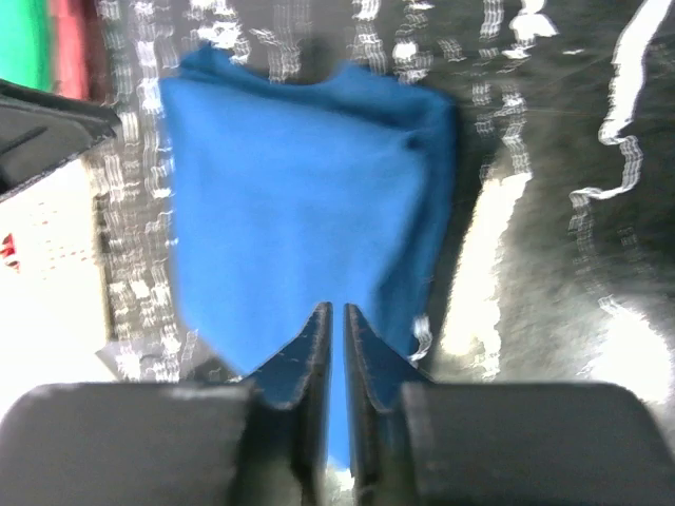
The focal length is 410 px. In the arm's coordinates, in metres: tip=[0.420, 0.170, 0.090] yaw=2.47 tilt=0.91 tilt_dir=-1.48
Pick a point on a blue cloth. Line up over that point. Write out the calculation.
Blue cloth: pixel (312, 189)
Spot straight below the gripper: (445, 264)
Offset right in the picture: about -0.065 m
Offset up in the picture: about 0.035 m
Picture right, in the arm's axes = (cos(yaw), sin(yaw)) = (cos(2.47), sin(2.47)) = (-0.783, 0.622)
Picture up, in the arm's axes = (-sin(yaw), cos(yaw)) = (-0.622, -0.783)
Move = offset right * picture right + offset up * picture up = -0.065 * (-0.783, 0.622) + 0.035 * (-0.622, -0.783) = (0.029, -0.068) m
Target = tip + move = (0.420, 0.170) + (0.029, -0.068) = (0.449, 0.102) m
Length of the move = sqrt(0.029^2 + (-0.068)^2) = 0.074 m
Lined up already (within 0.02 m)? 0.074 >= 0.02, so no
